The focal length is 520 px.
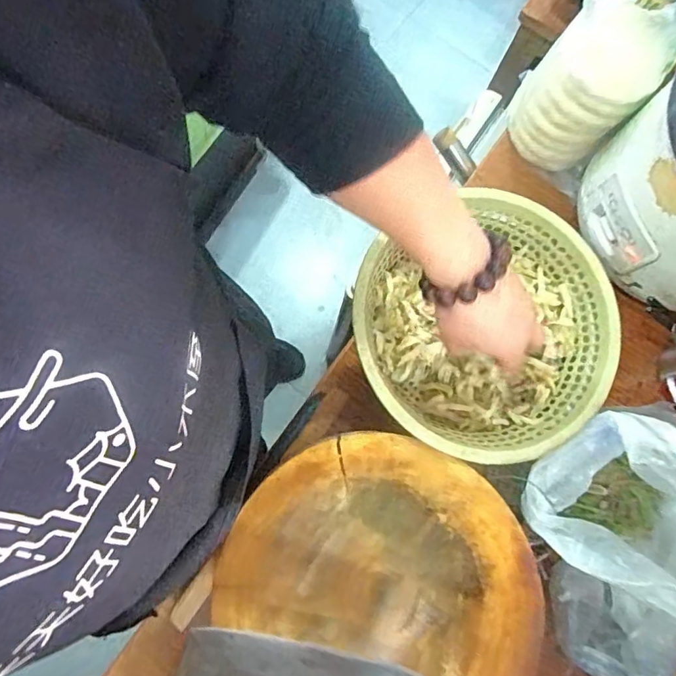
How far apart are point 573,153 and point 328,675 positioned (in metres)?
0.64

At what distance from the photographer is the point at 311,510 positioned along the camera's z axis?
503mm

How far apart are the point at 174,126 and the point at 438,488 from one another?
1.362 ft

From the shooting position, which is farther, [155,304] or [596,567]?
[596,567]

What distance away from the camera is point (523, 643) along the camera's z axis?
1.638ft

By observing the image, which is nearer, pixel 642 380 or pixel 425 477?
pixel 425 477

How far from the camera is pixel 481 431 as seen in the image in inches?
22.43

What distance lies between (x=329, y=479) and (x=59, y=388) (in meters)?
0.36

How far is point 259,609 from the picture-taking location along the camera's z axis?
1.607ft

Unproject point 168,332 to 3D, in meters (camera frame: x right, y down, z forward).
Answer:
(-0.080, -0.003, 0.241)

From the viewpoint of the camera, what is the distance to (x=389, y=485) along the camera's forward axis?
0.51 meters

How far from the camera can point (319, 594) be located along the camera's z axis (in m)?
0.49

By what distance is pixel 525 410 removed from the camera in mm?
585

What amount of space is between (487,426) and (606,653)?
0.26m

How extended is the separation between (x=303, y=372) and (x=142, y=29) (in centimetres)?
125.7

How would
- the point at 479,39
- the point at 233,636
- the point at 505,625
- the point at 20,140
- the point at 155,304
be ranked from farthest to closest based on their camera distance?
the point at 479,39, the point at 505,625, the point at 233,636, the point at 155,304, the point at 20,140

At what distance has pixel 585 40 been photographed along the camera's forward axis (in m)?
0.54

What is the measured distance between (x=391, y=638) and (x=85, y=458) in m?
0.38

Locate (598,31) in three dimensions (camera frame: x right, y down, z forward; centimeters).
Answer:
(26.5, -31.4, 52.6)

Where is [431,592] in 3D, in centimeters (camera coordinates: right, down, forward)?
(8.5, 23.3, 49.7)

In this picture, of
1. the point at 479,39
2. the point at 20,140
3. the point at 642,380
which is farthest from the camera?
the point at 479,39

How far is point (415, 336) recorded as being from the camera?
0.59 metres
